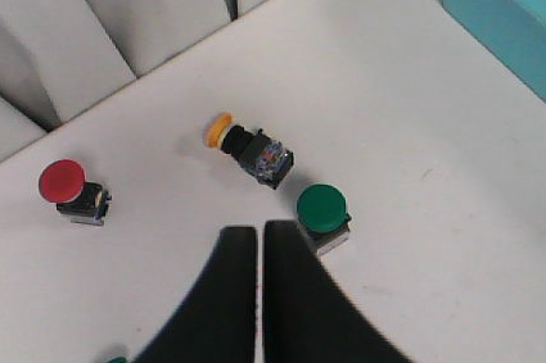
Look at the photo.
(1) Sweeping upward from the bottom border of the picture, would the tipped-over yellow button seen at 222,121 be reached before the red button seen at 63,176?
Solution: No
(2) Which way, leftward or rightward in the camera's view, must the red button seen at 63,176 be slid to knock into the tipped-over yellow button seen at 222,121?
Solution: Rightward
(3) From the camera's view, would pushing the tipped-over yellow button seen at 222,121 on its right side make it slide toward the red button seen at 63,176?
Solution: Yes
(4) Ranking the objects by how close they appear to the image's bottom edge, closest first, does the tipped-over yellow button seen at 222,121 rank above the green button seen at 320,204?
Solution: No
